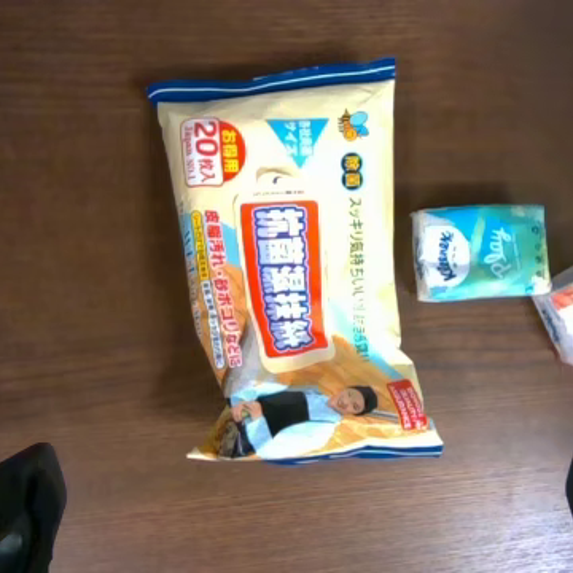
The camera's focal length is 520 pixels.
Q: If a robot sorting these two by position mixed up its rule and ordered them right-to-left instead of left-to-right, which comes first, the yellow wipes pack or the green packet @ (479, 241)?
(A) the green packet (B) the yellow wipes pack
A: A
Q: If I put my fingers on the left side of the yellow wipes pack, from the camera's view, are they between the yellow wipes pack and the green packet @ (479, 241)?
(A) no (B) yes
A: A
